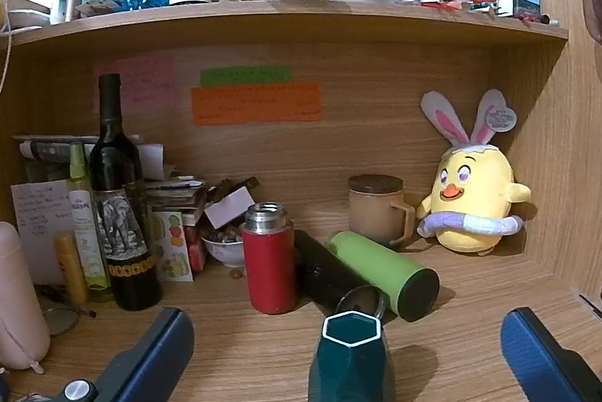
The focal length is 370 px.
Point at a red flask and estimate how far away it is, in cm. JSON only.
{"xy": [268, 266], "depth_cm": 41.5}
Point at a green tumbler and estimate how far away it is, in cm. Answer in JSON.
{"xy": [386, 275], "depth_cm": 42.9}
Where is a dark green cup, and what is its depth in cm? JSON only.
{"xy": [352, 375], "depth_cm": 24.5}
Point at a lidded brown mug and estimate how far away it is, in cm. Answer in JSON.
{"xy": [379, 208], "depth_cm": 57.3}
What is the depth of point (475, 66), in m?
0.641
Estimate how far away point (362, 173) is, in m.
0.652
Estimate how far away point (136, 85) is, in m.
0.513
